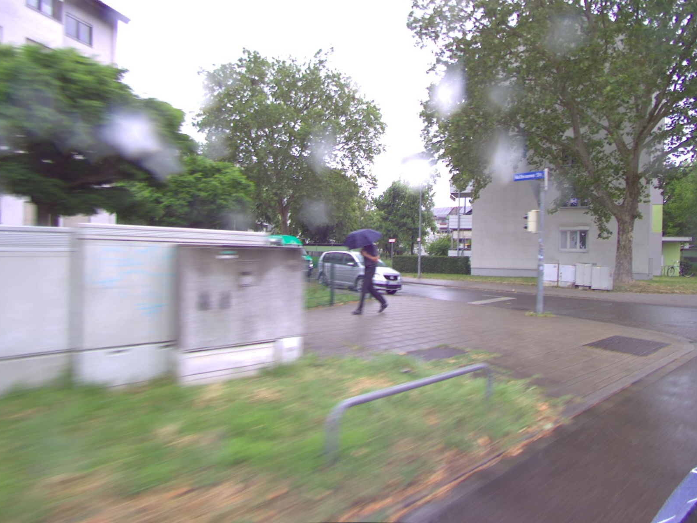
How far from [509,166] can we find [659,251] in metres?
13.3

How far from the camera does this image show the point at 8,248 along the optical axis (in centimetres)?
403

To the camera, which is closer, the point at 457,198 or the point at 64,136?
the point at 64,136

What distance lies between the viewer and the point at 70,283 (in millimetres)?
4353

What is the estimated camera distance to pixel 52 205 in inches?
342

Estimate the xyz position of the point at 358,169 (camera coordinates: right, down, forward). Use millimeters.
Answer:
(980, -8729, 42581)

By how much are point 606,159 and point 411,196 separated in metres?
36.5

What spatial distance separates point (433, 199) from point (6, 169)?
65047 mm

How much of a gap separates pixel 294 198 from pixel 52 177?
3498 centimetres

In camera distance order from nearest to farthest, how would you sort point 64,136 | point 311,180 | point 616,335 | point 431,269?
point 64,136, point 616,335, point 431,269, point 311,180

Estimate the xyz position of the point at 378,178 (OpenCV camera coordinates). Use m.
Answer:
(3.19, -8.44, 45.25)

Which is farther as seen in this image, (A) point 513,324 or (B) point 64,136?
(A) point 513,324

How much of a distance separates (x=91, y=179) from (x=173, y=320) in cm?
521

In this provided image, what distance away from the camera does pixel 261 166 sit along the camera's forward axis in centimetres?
3544

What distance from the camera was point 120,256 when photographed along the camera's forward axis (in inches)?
178

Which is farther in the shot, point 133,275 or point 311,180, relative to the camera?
point 311,180

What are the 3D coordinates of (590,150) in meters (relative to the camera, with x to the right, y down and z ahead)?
(12.50, -5.55, 22.03)

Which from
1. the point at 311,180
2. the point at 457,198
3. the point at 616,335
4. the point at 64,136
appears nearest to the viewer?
the point at 64,136

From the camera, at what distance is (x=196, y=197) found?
17.1 m

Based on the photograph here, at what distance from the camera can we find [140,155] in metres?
8.32

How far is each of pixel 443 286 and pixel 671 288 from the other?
981cm

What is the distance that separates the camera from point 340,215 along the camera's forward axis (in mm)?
48257

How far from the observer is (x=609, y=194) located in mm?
22866
